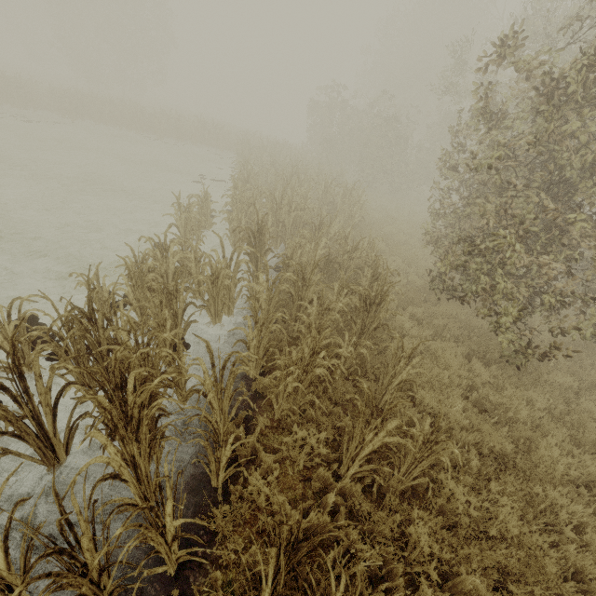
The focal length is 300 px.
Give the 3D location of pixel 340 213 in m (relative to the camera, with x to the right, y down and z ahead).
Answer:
(1.79, -3.57, 12.62)

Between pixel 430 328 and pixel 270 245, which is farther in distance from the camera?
pixel 270 245

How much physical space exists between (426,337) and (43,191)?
45.4 feet

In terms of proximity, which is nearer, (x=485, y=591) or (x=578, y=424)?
(x=485, y=591)

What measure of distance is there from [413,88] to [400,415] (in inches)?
1230

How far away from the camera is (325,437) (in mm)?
4035

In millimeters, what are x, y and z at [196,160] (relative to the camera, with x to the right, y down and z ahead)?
(-6780, -9132, 19812)

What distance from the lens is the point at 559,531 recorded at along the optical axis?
12.8 ft

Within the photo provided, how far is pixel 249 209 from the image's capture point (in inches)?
349

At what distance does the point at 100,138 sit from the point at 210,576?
23.9m

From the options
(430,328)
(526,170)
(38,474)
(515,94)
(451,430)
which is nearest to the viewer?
(38,474)

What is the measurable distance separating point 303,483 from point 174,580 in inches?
63.9

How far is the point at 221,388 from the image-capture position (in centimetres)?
371

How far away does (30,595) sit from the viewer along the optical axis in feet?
8.81

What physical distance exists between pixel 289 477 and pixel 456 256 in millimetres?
5165

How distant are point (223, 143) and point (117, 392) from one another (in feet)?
80.7

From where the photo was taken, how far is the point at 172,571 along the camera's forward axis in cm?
285

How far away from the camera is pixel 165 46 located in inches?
1346

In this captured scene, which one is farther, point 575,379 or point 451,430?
point 575,379

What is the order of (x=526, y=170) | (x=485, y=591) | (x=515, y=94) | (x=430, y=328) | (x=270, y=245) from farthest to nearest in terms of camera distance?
(x=270, y=245) → (x=430, y=328) → (x=526, y=170) → (x=515, y=94) → (x=485, y=591)

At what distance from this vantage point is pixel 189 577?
290cm

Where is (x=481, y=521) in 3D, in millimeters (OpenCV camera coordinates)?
(2249, 2728, 3645)
